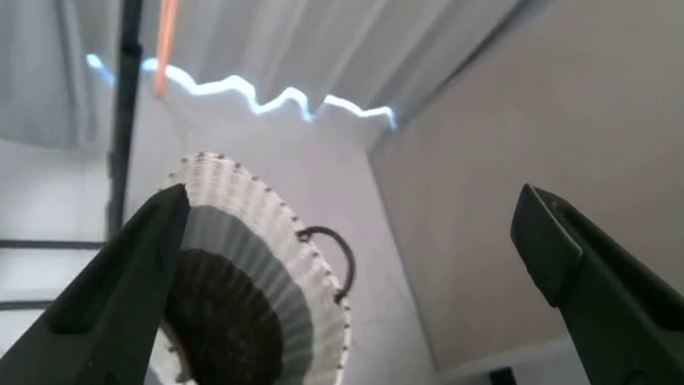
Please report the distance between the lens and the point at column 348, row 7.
1.25 meters
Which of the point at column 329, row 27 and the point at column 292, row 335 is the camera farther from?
the point at column 329, row 27
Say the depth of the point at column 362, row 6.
1.25 meters
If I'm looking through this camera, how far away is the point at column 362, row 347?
1.25 meters
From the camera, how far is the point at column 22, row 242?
0.96 meters
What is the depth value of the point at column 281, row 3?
1.20 meters
